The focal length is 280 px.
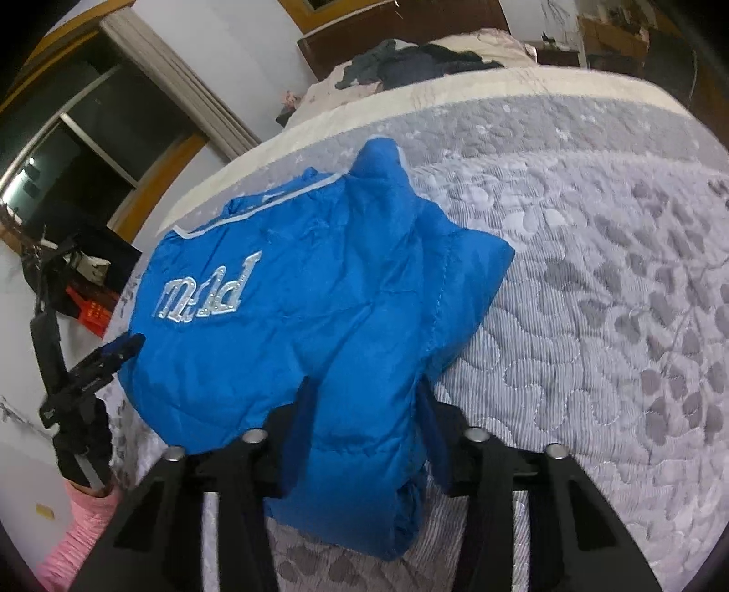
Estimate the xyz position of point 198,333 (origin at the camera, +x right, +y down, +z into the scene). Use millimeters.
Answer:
(-135, 19, 198)

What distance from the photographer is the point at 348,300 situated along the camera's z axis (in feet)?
0.47

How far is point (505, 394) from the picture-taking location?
126mm

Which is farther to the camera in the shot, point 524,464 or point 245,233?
point 245,233

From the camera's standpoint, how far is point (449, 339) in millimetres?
118

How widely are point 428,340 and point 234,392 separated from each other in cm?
11.7

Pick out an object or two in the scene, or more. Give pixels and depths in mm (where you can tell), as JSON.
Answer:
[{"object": "blue jacket", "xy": [319, 296], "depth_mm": 155}, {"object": "pink sleeve", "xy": [78, 524]}]

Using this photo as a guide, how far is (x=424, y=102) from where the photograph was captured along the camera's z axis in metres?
0.32

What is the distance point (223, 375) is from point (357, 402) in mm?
101

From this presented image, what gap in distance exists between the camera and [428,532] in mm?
108

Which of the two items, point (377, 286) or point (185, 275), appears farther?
point (185, 275)

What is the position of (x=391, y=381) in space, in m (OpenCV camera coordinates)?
(0.011, 0.029, 0.111)

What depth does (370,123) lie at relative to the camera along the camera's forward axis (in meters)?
0.34

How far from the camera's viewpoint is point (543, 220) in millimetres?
156

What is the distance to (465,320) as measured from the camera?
0.395 feet

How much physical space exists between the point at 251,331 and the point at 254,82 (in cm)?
276.4

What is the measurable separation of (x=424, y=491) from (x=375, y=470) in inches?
1.65

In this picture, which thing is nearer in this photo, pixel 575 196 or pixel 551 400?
pixel 551 400
